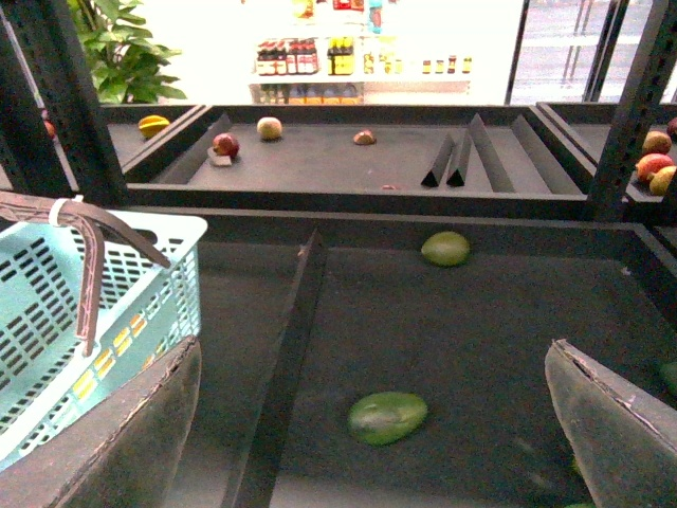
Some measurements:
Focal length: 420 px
The surface at 442,397 appears at a camera distance of five hundred eighty-two millimetres.
The distance from the camera to the surface at 407,282 comes out to eight hundred one millimetres.
The surface at 438,233 and the surface at 620,418 sit about seven hundred ninety-nine millimetres from each other.
In the real scene, the surface at 407,282 and the surface at 442,397 are separated by two hundred sixty-five millimetres, point to point.
Relative to the camera, the surface at 22,243 sits at a depth of five hundred eighty-three millimetres.
The surface at 224,143 has a depth from the camera of one thousand two hundred seventy-five millimetres.
Seen from the camera, the surface at 620,418 lies at a depth of seventy-seven millimetres.
